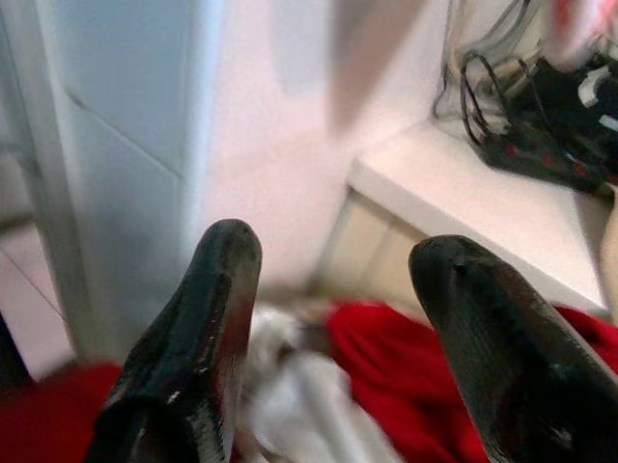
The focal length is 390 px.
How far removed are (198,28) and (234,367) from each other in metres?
0.178

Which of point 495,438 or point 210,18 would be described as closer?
point 495,438

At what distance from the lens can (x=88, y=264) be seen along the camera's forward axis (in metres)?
0.393

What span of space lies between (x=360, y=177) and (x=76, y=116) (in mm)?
248

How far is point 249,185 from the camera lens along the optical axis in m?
0.261

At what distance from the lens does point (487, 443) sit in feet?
0.224

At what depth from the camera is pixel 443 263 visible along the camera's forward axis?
0.087 metres

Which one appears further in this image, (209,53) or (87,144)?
(87,144)

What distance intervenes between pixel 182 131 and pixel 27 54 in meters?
0.136

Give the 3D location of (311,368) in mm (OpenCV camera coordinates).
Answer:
(2, 81, 222)

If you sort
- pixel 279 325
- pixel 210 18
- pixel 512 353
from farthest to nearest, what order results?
pixel 279 325, pixel 210 18, pixel 512 353

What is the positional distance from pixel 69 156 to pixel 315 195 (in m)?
0.205

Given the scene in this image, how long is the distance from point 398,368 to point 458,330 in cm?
15.5

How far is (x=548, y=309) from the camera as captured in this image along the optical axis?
0.066 m

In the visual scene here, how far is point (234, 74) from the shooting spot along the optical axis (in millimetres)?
198

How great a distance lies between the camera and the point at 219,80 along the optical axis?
0.647 feet

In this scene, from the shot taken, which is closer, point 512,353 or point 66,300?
point 512,353

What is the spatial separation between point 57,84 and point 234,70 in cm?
16.9

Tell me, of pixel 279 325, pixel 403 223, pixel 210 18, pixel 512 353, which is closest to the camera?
pixel 512 353

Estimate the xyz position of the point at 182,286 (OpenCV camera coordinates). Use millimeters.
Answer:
(-23, 11, 71)

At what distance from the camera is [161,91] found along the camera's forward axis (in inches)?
8.94

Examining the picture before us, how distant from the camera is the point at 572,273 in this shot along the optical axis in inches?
13.90

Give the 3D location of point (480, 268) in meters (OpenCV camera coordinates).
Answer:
(0.034, 0.008, 0.076)
